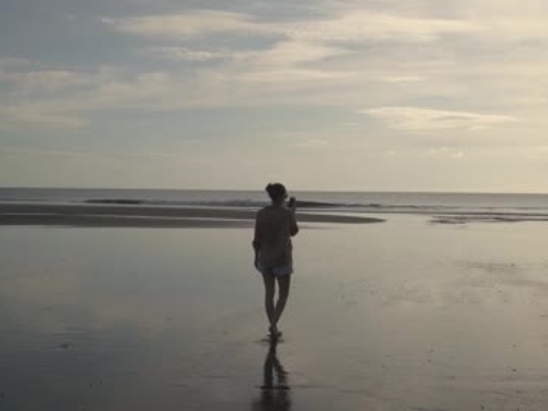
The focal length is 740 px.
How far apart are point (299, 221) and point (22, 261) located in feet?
88.8

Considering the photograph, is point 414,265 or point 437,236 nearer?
point 414,265

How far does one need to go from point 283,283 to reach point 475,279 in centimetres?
748

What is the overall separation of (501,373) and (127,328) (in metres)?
4.90

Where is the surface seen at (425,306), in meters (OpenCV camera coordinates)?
(2.53, 1.70, 12.40)

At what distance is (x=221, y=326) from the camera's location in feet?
34.0

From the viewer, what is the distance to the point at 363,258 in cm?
2059

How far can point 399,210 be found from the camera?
233 ft

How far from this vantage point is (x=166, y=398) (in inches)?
265

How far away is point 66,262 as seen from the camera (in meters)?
18.0

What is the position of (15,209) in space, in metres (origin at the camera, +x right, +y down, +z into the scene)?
(-19.72, 0.30, 56.05)

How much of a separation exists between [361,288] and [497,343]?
16.5ft

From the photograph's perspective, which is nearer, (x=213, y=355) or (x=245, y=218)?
(x=213, y=355)

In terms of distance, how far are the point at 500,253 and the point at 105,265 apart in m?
12.5

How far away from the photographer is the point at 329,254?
21.3 metres

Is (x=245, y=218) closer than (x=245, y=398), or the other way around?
(x=245, y=398)

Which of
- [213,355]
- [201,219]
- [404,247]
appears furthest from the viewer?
[201,219]

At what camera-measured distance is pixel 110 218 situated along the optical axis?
4217cm

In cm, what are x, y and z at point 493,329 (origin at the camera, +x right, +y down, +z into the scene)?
(311, 175, 1048)

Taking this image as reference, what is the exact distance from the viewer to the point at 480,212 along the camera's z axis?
230 ft

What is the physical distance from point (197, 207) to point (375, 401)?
63854 millimetres

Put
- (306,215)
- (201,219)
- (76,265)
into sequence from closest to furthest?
1. (76,265)
2. (201,219)
3. (306,215)

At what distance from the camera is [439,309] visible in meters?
12.1
